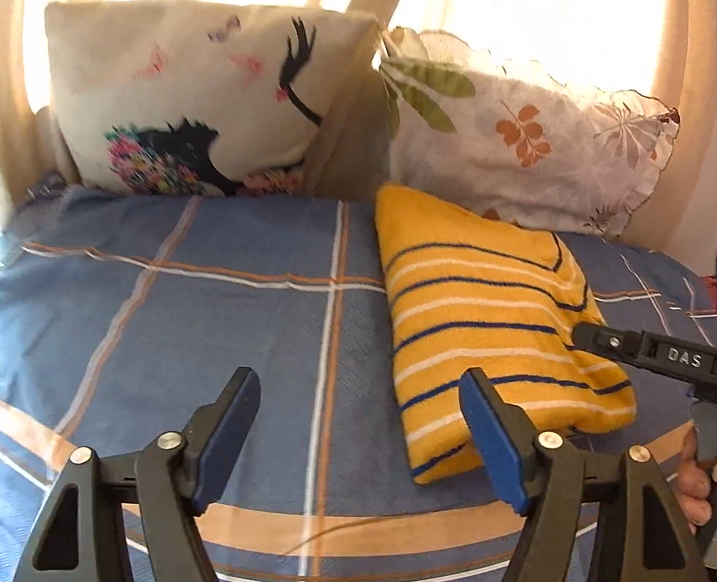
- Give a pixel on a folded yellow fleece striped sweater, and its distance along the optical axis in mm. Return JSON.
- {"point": [492, 319], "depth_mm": 212}
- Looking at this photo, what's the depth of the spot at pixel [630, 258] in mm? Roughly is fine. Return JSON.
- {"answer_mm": 406}
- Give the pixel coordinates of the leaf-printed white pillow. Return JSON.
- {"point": [541, 155]}
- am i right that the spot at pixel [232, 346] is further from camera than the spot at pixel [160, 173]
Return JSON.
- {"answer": false}
